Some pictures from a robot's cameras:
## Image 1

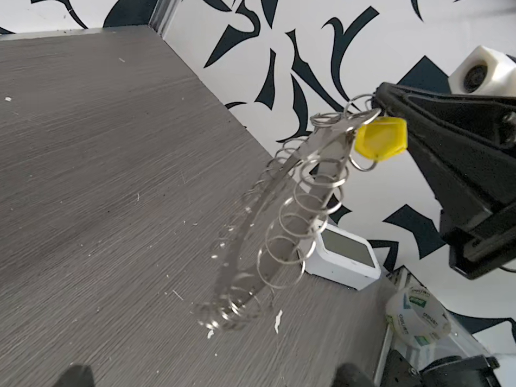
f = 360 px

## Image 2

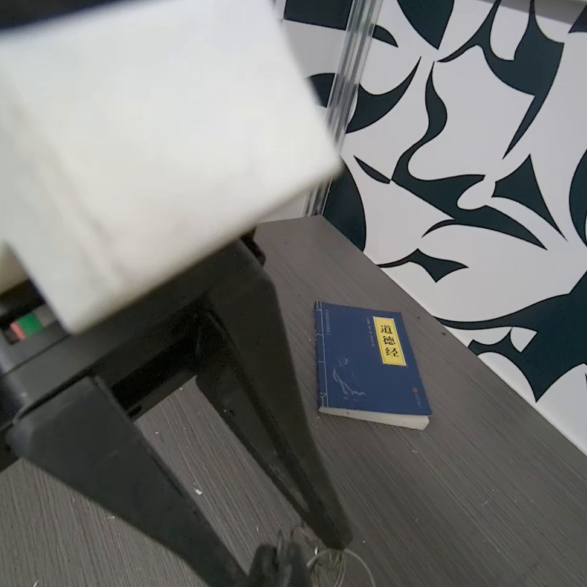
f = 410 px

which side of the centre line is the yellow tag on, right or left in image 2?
Right.
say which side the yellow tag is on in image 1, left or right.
Right.
